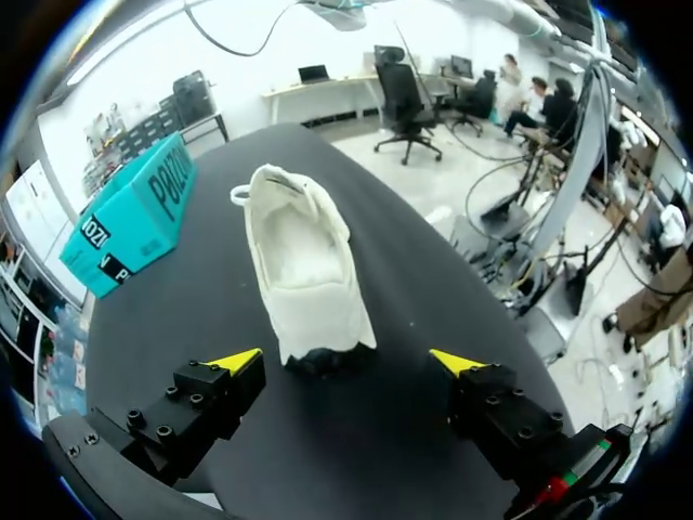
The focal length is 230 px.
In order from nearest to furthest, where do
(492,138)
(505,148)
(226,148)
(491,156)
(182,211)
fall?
(182,211) < (226,148) < (491,156) < (505,148) < (492,138)

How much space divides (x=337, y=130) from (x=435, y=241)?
2.927 meters

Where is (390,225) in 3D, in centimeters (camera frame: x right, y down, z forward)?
(6.1, -5.6, 31.3)

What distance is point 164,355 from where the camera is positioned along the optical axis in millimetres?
210

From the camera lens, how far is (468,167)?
187.3 cm

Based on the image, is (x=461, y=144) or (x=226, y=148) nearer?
(x=226, y=148)

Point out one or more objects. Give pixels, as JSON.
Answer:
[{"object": "shoe", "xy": [304, 276]}]

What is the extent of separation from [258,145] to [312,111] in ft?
8.709

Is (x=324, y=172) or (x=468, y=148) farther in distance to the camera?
(x=468, y=148)

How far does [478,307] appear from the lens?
0.224 m

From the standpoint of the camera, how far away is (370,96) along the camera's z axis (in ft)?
8.858

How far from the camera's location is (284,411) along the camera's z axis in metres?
0.176

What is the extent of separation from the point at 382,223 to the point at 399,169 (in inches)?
69.73

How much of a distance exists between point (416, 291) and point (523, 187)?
3.570 ft

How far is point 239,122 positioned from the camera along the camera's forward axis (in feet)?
7.412

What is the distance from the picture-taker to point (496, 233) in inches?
33.52

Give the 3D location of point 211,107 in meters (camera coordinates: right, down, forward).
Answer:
(-1.453, -1.696, 1.695)

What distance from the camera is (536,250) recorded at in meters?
0.718
